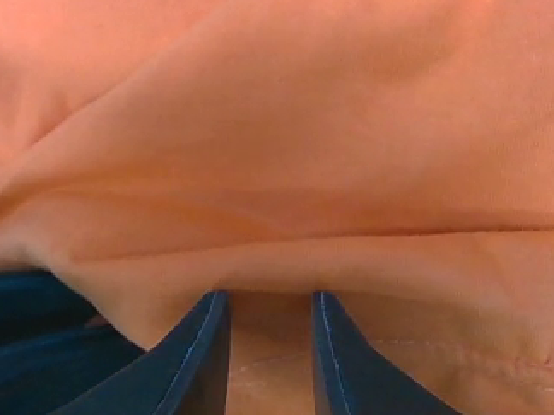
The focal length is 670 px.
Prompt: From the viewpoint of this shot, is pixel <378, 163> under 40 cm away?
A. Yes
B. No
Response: A

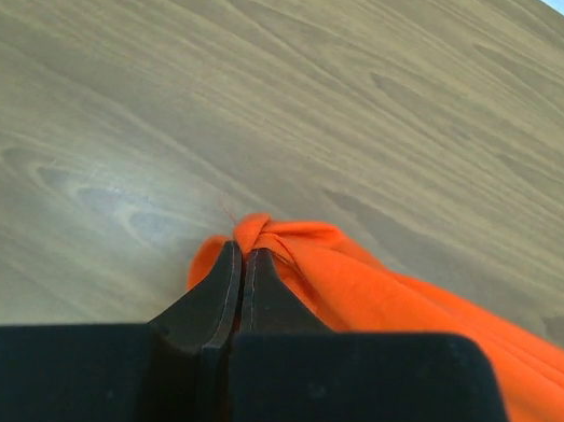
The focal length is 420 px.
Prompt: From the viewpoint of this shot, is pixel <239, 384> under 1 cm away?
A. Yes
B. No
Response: B

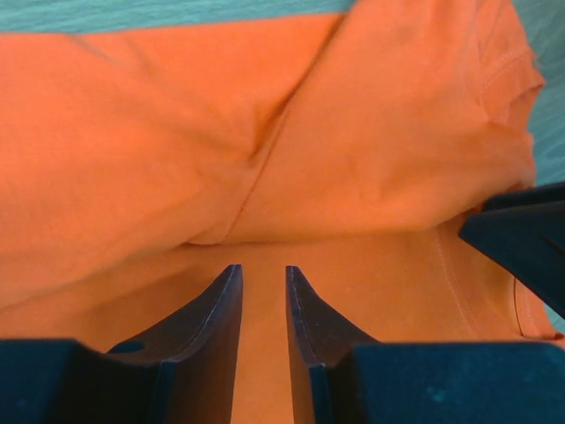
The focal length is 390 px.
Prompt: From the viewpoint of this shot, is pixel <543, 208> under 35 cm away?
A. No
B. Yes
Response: B

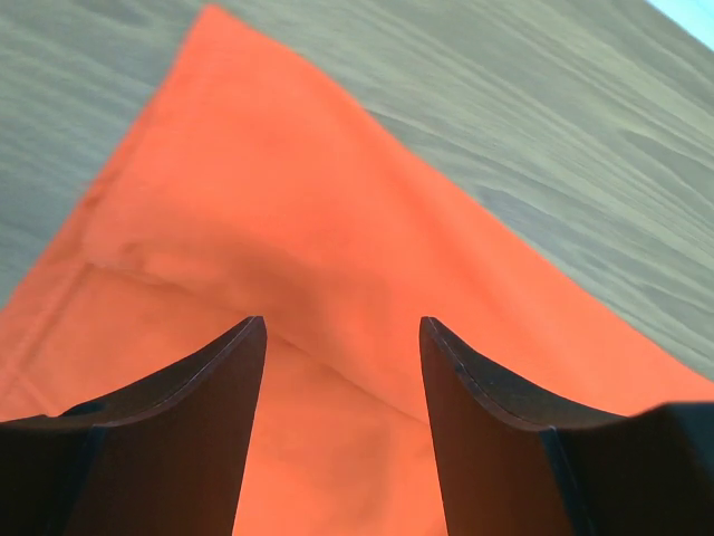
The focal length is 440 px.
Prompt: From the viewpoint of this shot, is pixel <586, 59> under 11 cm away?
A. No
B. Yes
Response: A

